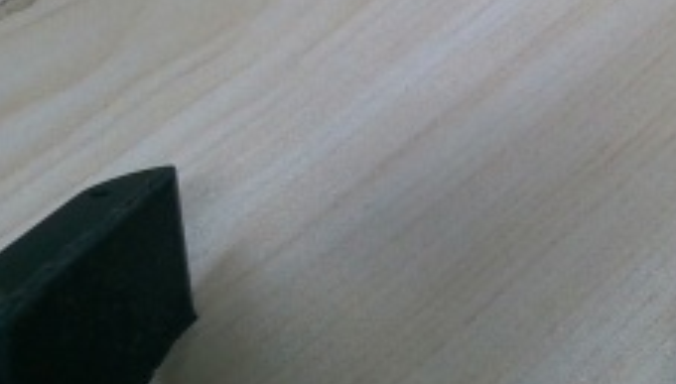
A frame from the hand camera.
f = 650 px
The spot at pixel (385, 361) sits 4 inches from the camera.
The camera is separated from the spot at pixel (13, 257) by 3 inches.
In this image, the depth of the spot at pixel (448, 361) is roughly 4 inches.
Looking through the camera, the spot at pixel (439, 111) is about 4 inches away.
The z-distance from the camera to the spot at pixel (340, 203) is 4 inches.
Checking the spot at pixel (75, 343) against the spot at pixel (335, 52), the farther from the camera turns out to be the spot at pixel (335, 52).
